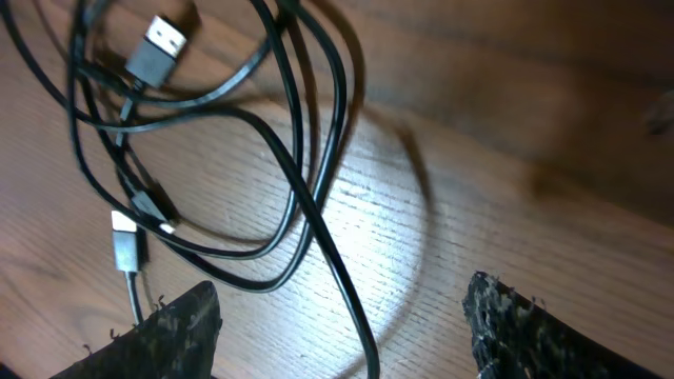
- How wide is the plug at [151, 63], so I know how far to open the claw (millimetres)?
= 16
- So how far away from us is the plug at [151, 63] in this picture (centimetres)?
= 14.8
